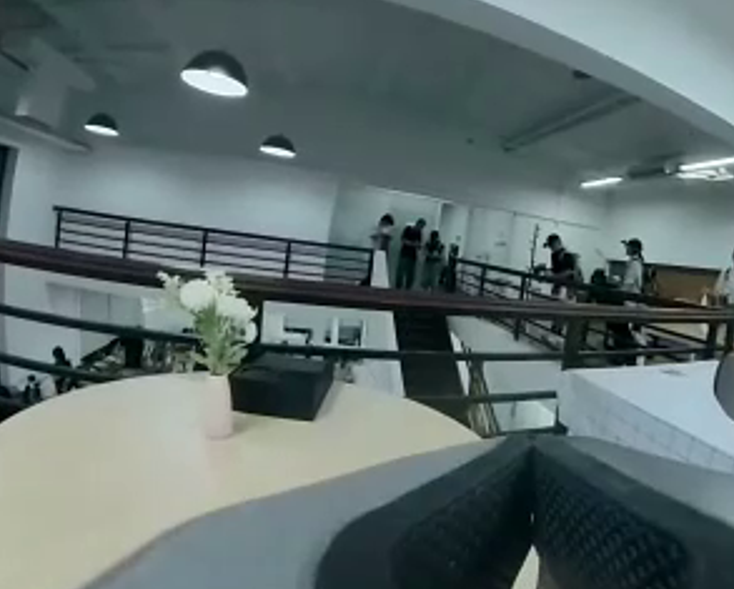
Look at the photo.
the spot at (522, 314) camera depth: 1.31 m
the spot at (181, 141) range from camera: 4.69 m
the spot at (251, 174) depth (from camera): 5.11 m
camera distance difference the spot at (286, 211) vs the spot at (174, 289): 4.57 m
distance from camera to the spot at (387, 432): 0.82 m
